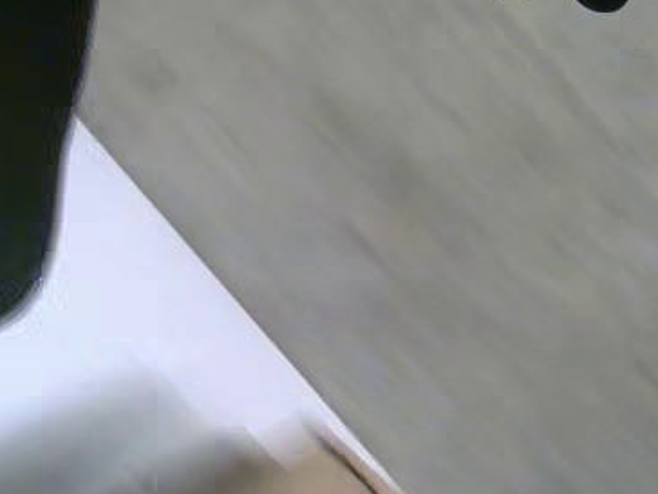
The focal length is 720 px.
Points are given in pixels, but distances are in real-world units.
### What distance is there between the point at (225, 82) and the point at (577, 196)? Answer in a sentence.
The estimated distance from the point at (577, 196) to the point at (225, 82) is 11 inches.

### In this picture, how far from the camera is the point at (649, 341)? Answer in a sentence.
Relative to the camera, the point at (649, 341) sits at a depth of 21 inches.

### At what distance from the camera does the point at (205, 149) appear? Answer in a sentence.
Looking through the camera, the point at (205, 149) is about 23 inches away.

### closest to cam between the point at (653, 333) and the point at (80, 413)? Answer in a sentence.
Of the point at (80, 413) and the point at (653, 333), the one nearer the lens is the point at (80, 413).

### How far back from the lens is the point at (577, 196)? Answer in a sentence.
Along the camera's viewing axis, the point at (577, 196) is 21 inches out.

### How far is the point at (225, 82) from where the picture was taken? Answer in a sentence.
From the lens, the point at (225, 82) is about 22 inches away.

